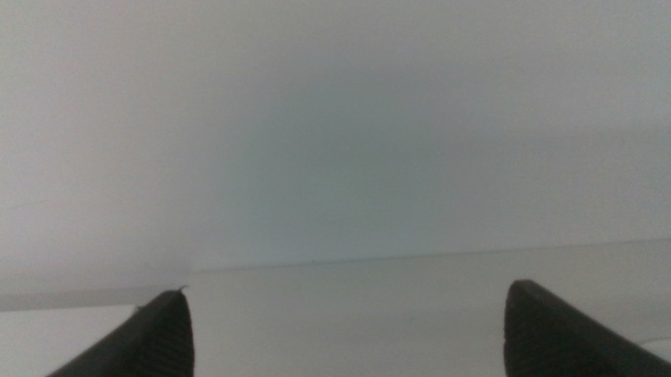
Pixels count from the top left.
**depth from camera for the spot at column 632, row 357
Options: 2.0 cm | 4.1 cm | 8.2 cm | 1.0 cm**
8.2 cm

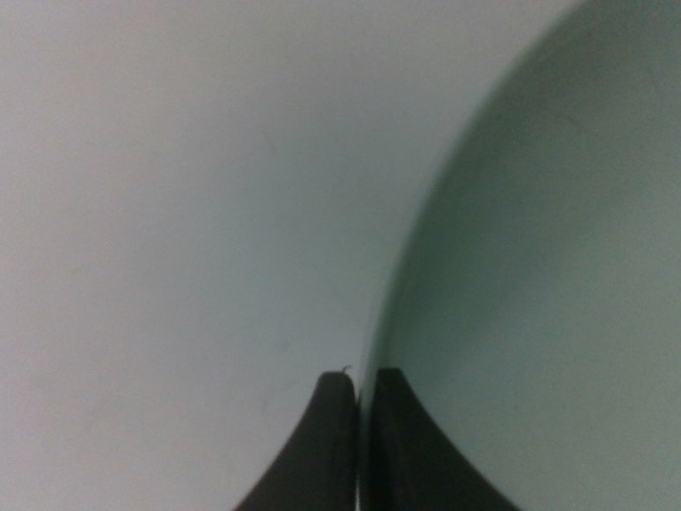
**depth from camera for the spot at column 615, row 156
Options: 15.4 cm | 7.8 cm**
15.4 cm

